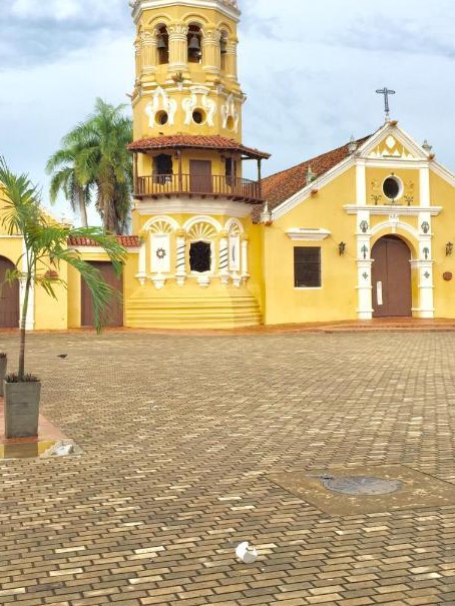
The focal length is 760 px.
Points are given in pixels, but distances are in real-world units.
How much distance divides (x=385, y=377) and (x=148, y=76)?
2112cm

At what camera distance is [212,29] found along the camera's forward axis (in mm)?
30652

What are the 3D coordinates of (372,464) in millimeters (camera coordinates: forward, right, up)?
(7095, 1335, -1482)

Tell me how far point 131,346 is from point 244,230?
11.0m

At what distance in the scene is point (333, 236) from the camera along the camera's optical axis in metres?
30.9

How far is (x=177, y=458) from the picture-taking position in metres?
7.44

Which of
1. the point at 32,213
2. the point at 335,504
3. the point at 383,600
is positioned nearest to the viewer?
the point at 383,600

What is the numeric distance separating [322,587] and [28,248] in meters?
6.15

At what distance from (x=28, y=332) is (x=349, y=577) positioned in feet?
81.6

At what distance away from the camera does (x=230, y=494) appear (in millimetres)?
6196

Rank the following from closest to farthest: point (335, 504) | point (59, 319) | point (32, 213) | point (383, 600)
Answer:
1. point (383, 600)
2. point (335, 504)
3. point (32, 213)
4. point (59, 319)

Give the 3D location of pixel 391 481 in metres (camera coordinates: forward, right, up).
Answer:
(6.50, 1.38, -1.50)

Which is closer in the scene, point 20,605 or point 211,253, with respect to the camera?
point 20,605

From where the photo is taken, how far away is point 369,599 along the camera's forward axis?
4130 mm

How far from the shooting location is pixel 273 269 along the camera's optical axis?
30.0m

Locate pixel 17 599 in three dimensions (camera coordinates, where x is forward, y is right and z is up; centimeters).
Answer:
(423, -113, -160)

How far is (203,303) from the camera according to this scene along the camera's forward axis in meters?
29.0

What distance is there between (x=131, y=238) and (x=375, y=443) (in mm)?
23152

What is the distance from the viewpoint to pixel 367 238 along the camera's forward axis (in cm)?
3123

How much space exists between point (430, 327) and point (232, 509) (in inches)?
886

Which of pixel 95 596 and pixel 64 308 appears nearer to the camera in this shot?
pixel 95 596

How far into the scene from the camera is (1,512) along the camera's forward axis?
5.81m

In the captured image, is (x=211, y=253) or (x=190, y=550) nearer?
(x=190, y=550)
